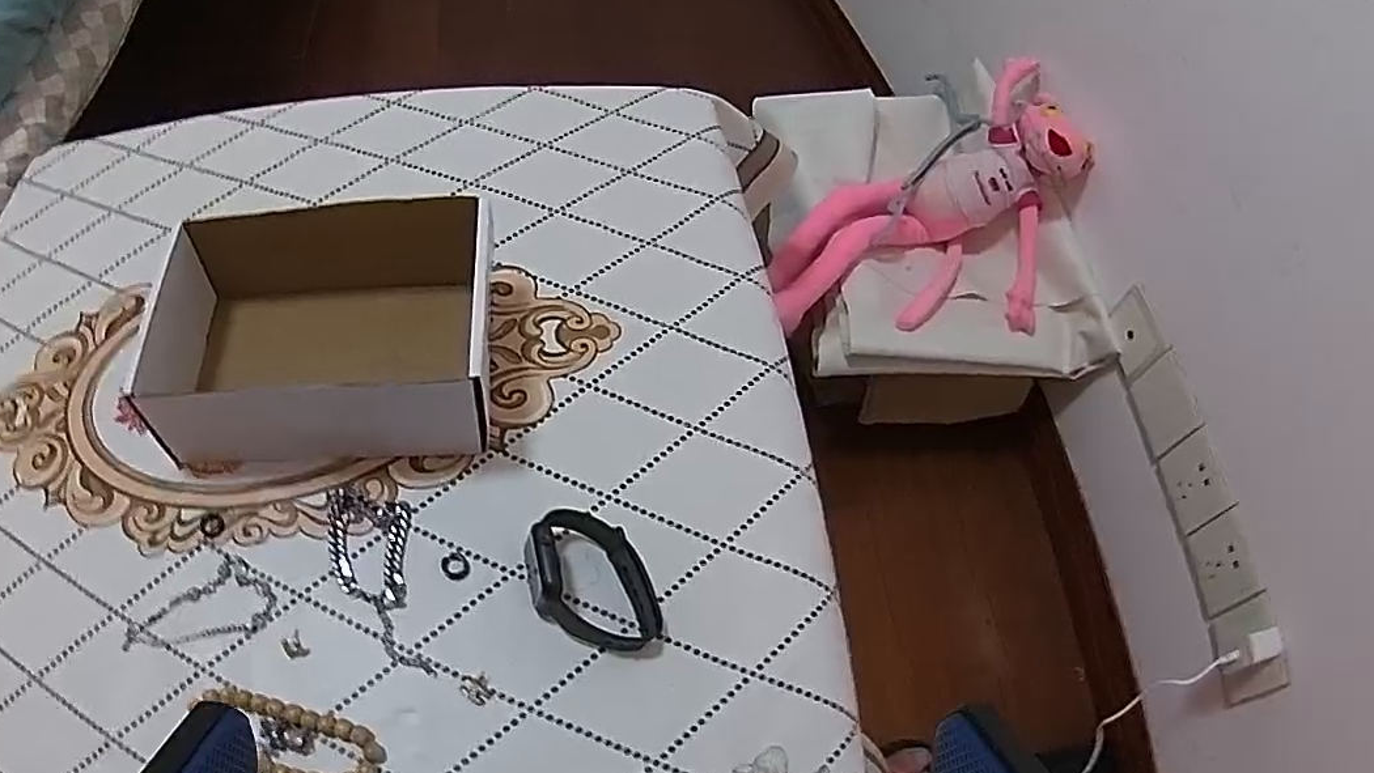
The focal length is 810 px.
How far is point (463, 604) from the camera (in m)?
0.383
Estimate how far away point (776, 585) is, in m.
0.396
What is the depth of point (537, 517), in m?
0.406
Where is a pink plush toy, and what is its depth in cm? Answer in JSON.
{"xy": [1033, 141], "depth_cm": 72.0}
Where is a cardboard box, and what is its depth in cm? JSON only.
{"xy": [299, 336], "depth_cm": 44.5}
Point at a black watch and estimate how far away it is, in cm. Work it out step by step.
Position in the image: (546, 566)
Edges: (536, 610), (639, 558)
Size in the image = sqrt((639 - 536)^2 + (610 - 558)^2) = 115 px
Physical size: about 5.5 cm
Distance from the camera = focal length * physical size / size in the image = 810 * 5.5 / 115 = 38.7 cm
